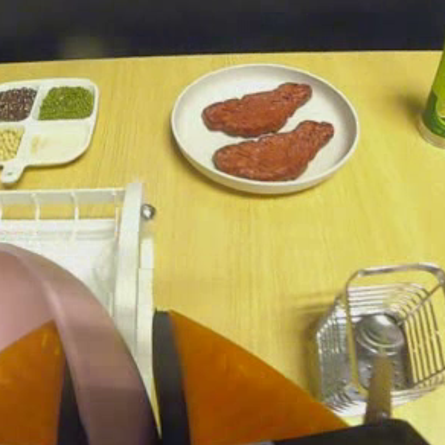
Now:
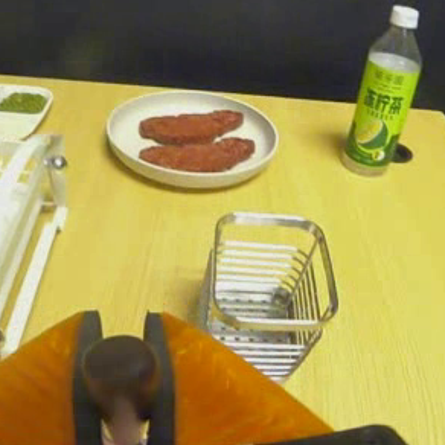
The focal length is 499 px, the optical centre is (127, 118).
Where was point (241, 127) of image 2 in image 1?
[311, 103]
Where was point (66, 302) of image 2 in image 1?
hidden
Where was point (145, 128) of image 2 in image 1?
[210, 119]
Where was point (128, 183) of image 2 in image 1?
[208, 193]
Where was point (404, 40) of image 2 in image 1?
out of view
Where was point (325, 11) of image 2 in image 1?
out of view
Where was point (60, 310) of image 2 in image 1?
hidden
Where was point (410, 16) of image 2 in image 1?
out of view
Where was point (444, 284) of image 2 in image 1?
out of view
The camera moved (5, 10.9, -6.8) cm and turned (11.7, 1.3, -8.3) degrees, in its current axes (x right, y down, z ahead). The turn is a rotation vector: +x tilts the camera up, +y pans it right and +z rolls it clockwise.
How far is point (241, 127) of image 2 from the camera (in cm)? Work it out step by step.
Match in image 1: (311, 103)
Lens distortion: too large to triangulate
Estimated depth ≈ 59.4 cm
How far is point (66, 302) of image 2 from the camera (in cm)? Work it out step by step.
Match in image 1: hidden, so can't triangulate
Estimated depth ≈ 35.9 cm
